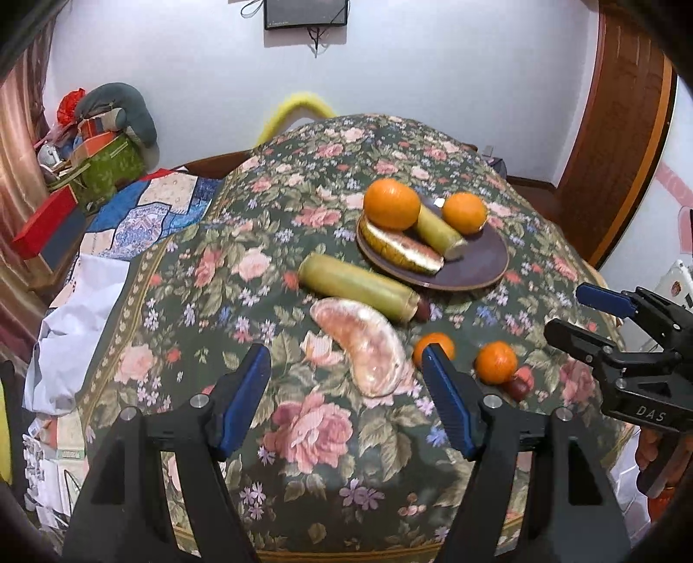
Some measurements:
Edge to edge, the peeled pomelo wedge @ (366, 347) spans 0.043 m.
The distance from the camera to the patchwork quilt @ (143, 208) is 0.647 m.
Looking through the camera, the dark plate @ (485, 260) is about 0.298 m away.
In this image, the depth of the peeled pomelo wedge @ (366, 347) is roughly 0.207 m.
